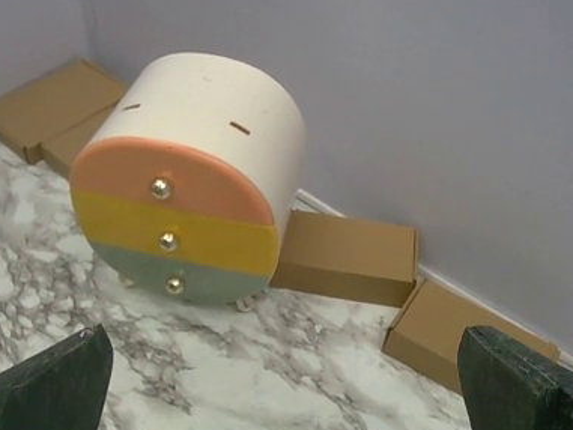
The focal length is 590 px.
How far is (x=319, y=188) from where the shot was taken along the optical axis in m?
0.87

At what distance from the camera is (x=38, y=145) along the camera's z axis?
89.6 cm

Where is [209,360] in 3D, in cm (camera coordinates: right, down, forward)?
(-9.0, 17.1, 69.1)

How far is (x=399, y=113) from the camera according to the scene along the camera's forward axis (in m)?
0.70

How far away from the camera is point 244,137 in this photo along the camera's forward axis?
60.1cm

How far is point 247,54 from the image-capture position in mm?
817

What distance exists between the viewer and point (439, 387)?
67.7 cm

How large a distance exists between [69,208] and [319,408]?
1.494 ft

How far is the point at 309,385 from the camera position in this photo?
672 millimetres

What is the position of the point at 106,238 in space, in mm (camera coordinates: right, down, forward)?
(-201, 27, 669)

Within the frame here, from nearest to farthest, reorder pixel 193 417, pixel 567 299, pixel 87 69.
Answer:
pixel 193 417
pixel 567 299
pixel 87 69

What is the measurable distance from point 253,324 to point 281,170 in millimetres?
207

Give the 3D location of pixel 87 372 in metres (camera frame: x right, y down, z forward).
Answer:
(-0.044, 0.035, 0.131)

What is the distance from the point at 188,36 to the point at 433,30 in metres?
0.40

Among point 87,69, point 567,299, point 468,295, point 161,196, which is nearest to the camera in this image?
point 161,196

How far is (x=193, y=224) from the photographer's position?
2.037 feet

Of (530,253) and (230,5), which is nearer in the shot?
(530,253)

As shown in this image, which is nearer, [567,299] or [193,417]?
[193,417]

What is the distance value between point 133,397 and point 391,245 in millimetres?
364

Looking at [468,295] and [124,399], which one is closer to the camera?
[124,399]

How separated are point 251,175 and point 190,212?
0.08m

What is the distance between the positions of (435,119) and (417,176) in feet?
0.29

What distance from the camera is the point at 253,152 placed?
60.0 cm
